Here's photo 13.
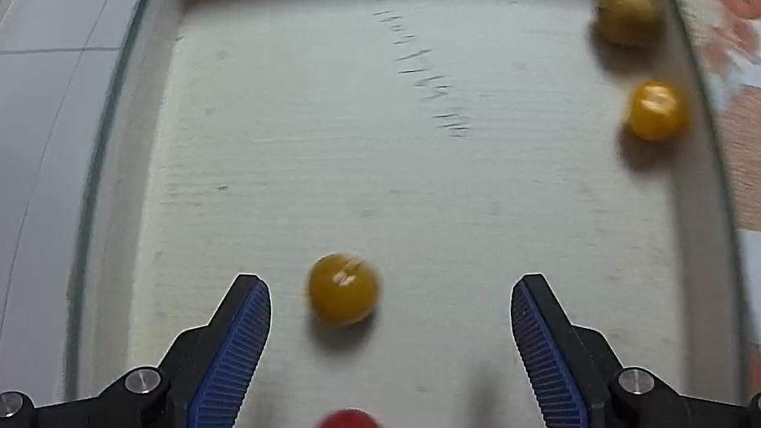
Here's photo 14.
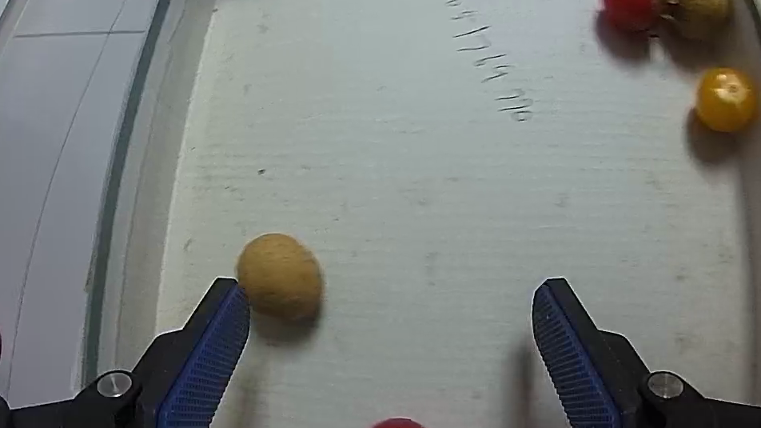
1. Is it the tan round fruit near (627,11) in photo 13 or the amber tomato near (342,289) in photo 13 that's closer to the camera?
amber tomato
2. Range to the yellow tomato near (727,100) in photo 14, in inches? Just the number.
5.2
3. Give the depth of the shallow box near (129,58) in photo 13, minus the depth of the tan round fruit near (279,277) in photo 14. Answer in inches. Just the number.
1.5
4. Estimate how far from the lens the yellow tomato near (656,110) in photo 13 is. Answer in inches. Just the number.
6.0
